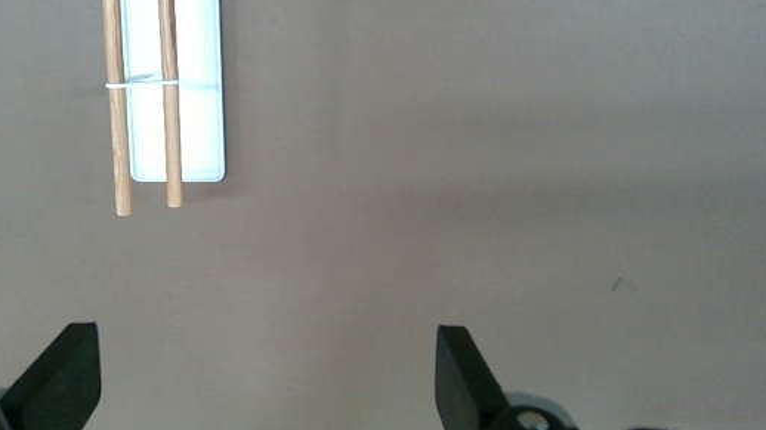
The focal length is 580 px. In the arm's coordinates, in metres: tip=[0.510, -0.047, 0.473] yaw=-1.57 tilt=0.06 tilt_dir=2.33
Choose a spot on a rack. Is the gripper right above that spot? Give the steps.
Rack: at (167, 73)
Where the gripper would land: (312, 144)
Error right in the picture ≈ -0.138 m
Error up in the picture ≈ 0.082 m
Picture right, in the arm's axes = (cos(yaw), sin(yaw)) = (cos(-1.57), sin(-1.57)) = (0.001, -1.000)
Picture up, in the arm's axes = (-sin(yaw), cos(yaw)) = (1.000, 0.001)
Move = error right * picture right + error up * picture up = -0.138 * (0.001, -1.000) + 0.082 * (1.000, 0.001) = (0.082, 0.138) m
Target = tip + move = (0.510, -0.047) + (0.082, 0.138) = (0.592, 0.091) m
Length of the move = sqrt(0.082^2 + 0.138^2) = 0.161 m
Lined up (within 0.02 m)? 0.161 >= 0.02, so no
